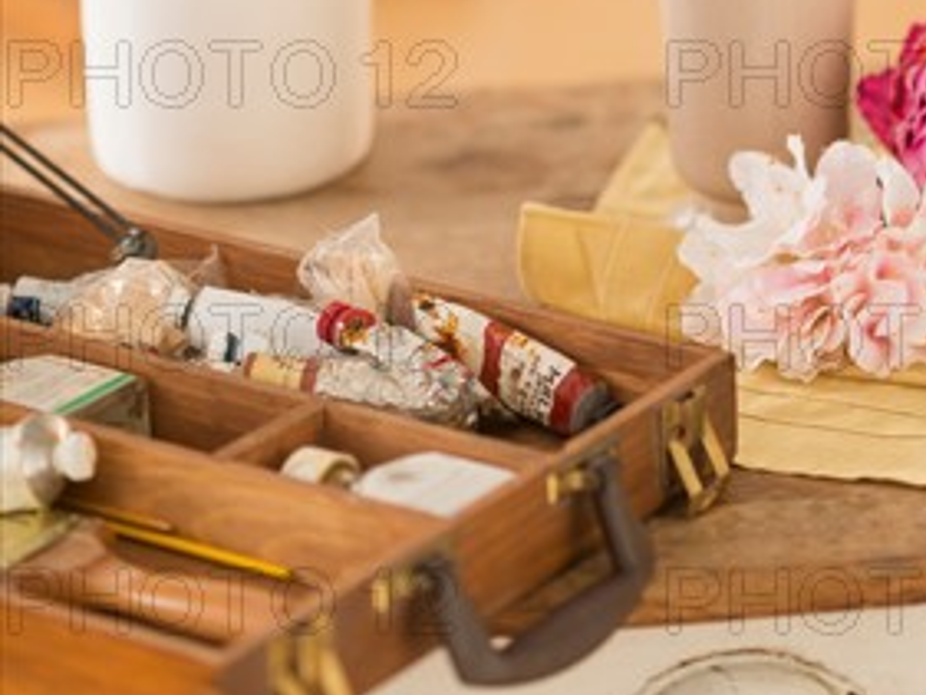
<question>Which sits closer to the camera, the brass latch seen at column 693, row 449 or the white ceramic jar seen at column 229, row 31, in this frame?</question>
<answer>The closer one is the brass latch.</answer>
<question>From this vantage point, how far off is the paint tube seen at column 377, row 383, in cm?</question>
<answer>Approximately 189 cm.</answer>
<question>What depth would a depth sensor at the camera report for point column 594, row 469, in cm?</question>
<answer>It's roughly 180 cm from the lens.</answer>
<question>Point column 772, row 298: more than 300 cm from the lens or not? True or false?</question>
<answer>false</answer>
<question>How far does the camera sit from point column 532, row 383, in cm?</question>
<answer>190 cm, roughly.</answer>
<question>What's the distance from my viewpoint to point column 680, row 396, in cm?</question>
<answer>Looks like 185 cm.</answer>
